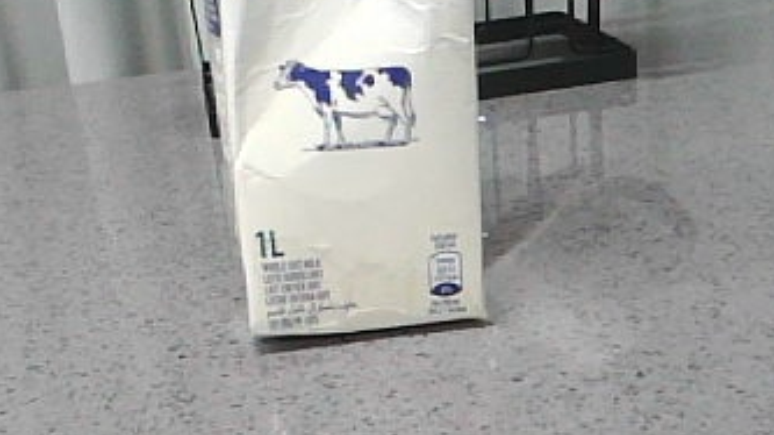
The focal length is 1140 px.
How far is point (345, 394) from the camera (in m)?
0.325
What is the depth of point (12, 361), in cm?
37.4
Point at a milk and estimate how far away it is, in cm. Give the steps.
Location: (345, 59)
Opposite edges: (215, 59), (473, 49)
Size in the image = sqrt((473 - 215)^2 + (59 - 49)^2) = 258 px
Physical size: about 7.3 cm
Distance = focal length * physical size / size in the image = 1140 * 7.3 / 258 = 32.3 cm
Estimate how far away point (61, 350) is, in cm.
37.6
